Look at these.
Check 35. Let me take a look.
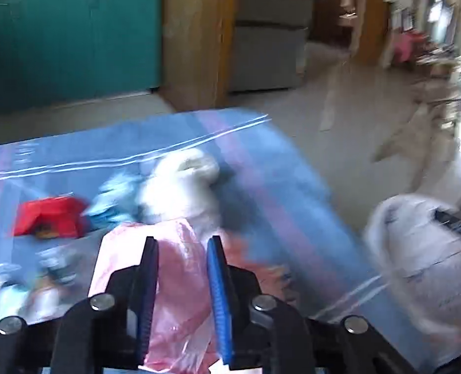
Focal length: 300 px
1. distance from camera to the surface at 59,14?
About 1203 mm from the camera.
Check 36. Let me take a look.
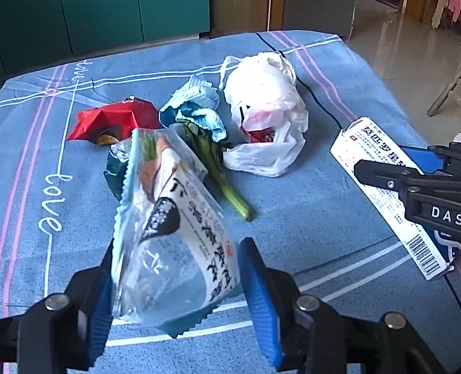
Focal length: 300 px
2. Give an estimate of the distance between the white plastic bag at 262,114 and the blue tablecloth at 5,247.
approx 226 mm
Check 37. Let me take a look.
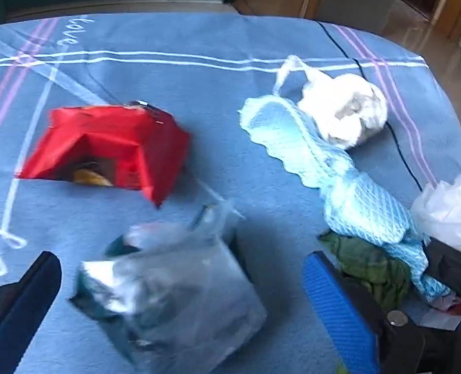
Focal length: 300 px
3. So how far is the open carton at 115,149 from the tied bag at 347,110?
Best guess: 142 mm.
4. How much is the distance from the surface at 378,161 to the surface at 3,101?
~292 mm
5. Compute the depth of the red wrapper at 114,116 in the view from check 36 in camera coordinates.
It's 252 mm away.
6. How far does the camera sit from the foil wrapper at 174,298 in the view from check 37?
It's roughly 90 mm from the lens.
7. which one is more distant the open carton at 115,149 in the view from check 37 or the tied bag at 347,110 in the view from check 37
It would be the tied bag.
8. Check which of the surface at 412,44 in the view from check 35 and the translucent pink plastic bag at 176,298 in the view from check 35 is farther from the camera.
Looks like the surface at 412,44 in the view from check 35.
